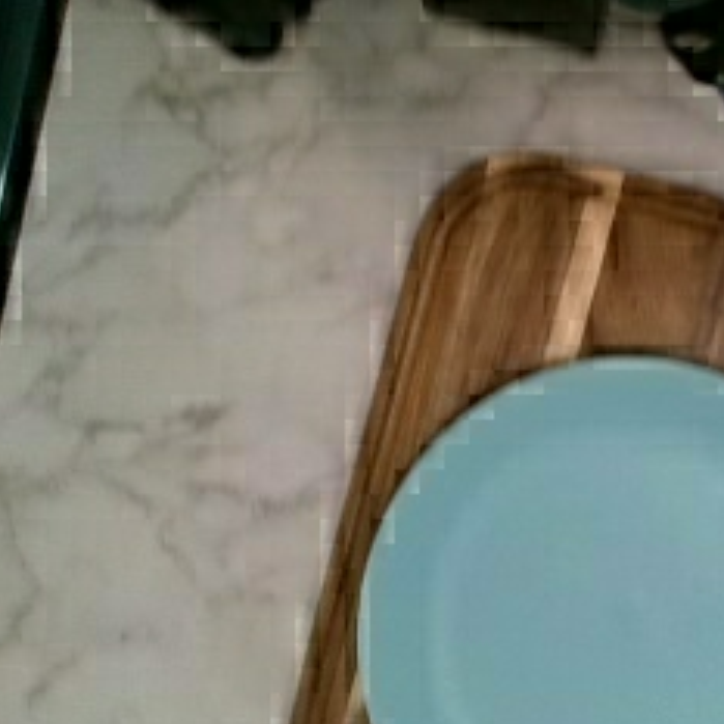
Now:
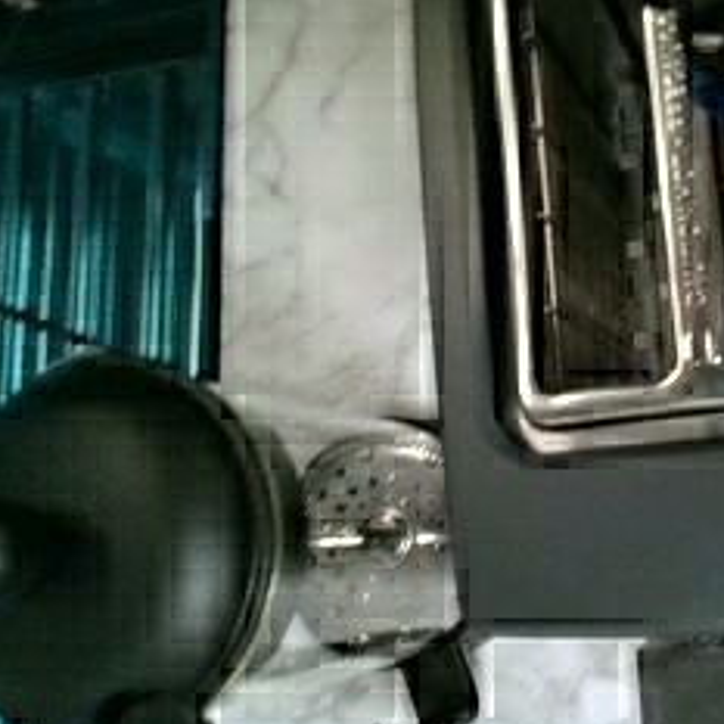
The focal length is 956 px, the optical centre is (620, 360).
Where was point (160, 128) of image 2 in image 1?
out of view
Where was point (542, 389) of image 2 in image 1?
out of view
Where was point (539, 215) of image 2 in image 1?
out of view
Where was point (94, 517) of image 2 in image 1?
out of view
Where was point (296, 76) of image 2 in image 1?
out of view
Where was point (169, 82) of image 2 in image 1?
out of view
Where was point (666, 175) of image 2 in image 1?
out of view
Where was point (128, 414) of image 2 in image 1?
out of view
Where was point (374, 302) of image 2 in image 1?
out of view
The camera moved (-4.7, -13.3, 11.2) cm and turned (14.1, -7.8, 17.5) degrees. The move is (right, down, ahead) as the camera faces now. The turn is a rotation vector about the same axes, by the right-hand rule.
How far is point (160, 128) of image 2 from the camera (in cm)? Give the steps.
Same point in image 1: out of view, so can't triangulate
Estimated depth ≈ 49.2 cm
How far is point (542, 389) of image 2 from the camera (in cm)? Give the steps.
Same point in image 1: out of view, so can't triangulate
Estimated depth ≈ 22.6 cm
